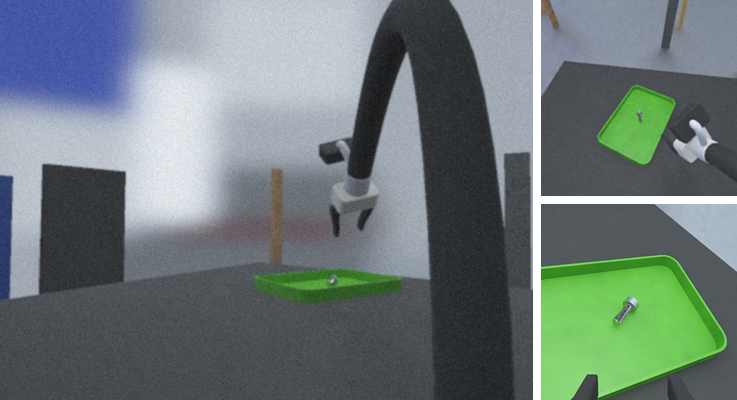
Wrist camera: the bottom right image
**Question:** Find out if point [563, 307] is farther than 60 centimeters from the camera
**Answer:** No.

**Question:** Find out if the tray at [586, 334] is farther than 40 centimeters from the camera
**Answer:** No.

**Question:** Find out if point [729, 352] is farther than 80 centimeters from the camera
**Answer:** No.

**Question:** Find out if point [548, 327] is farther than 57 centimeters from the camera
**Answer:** No.

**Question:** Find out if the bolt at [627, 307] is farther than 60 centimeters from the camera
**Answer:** No.

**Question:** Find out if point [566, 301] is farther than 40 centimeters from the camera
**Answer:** No.

